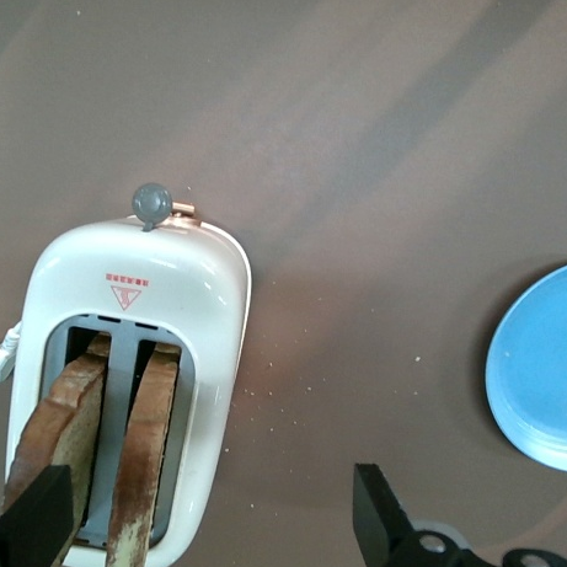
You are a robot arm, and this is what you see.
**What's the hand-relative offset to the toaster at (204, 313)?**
left by 1.3 cm, then up by 4.1 cm, then forward by 11.1 cm

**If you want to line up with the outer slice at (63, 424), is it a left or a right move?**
left

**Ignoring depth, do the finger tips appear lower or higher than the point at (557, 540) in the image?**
higher

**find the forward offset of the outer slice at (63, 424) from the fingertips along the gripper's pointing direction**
6.2 cm

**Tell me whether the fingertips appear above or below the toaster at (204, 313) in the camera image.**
below

